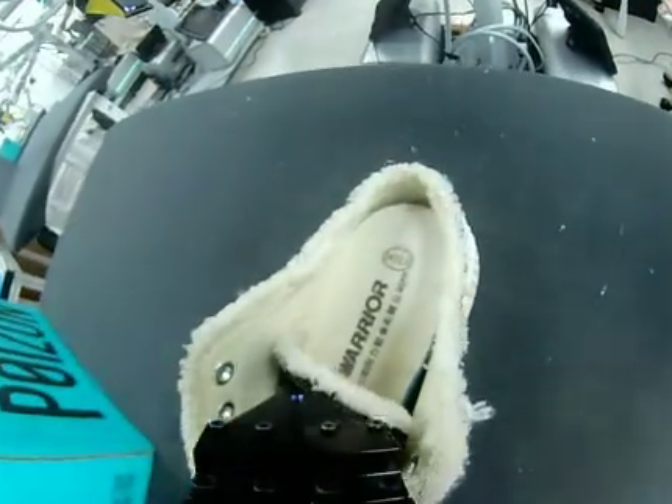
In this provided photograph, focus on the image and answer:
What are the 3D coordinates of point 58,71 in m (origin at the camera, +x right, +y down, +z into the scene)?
(-3.116, -2.244, 2.396)

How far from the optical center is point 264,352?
120mm

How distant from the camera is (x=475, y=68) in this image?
222 mm

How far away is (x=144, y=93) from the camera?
2.10 m

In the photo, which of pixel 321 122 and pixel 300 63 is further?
pixel 300 63

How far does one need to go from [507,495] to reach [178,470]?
234mm

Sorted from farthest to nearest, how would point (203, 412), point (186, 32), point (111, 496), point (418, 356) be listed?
point (186, 32) > point (111, 496) > point (418, 356) > point (203, 412)

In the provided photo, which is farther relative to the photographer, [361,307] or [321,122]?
[321,122]

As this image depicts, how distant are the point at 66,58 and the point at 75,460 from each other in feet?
13.16

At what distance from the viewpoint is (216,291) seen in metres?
0.24

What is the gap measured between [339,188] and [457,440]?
18.5 cm

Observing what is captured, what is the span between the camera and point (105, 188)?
0.39m

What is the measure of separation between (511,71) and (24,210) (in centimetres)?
123.3

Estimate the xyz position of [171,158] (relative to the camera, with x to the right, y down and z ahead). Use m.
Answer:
(-0.185, -0.110, 0.335)

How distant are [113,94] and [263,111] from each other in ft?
9.22

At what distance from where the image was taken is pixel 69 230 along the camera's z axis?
0.41 metres

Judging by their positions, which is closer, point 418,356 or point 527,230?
point 418,356

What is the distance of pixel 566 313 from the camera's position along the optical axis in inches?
5.83

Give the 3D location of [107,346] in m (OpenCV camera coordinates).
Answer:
(-0.238, 0.097, 0.276)

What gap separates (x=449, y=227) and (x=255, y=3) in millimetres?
2142

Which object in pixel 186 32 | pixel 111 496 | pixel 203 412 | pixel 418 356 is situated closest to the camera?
pixel 203 412

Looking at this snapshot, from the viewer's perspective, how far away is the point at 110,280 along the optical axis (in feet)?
1.01

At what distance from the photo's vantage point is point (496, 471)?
5.22 inches
